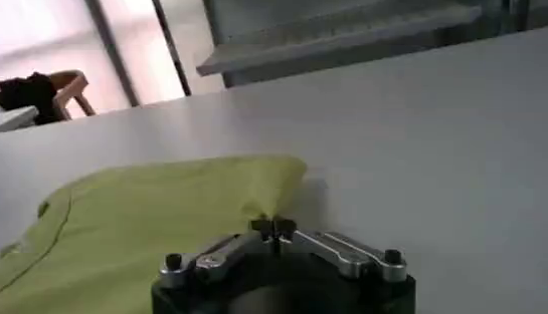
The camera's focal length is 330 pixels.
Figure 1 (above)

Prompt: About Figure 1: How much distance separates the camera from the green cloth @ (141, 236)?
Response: 10.9 in

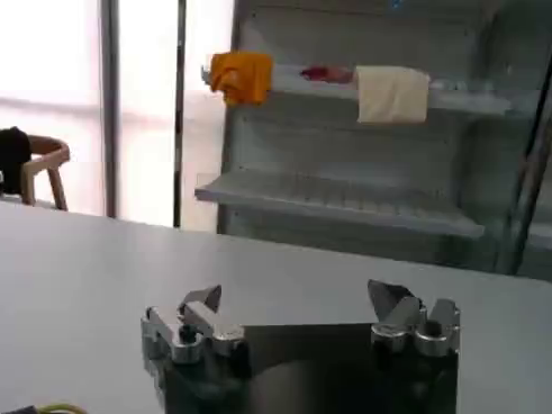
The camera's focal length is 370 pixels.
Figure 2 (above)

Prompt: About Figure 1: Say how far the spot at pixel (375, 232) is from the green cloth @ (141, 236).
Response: 7.4 in

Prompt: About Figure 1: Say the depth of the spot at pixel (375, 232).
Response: 9.1 in

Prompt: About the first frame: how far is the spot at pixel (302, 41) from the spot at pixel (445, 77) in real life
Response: 29.0 in

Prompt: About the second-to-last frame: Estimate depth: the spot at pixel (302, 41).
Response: 43.5 in

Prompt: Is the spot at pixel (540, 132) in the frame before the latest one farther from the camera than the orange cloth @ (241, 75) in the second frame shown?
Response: no

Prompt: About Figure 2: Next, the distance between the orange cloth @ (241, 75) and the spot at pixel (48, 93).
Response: 54.0 in

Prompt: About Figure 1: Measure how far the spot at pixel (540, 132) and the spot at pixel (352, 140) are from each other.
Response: 6.2 in

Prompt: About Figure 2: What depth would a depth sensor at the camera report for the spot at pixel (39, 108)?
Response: 77.6 in

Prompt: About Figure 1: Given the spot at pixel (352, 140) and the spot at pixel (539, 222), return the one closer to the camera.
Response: the spot at pixel (539, 222)

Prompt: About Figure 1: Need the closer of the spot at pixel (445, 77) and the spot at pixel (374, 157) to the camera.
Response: the spot at pixel (374, 157)

